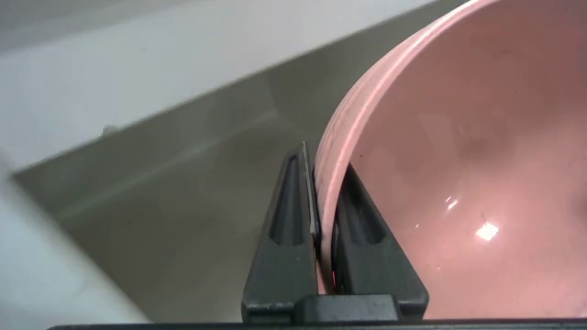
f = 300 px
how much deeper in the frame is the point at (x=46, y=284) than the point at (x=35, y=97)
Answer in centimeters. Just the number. 2.5
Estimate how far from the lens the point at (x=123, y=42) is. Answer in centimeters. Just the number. 12.1
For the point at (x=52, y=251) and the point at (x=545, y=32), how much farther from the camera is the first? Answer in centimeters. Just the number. 2.5
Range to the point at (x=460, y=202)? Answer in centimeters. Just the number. 15.4
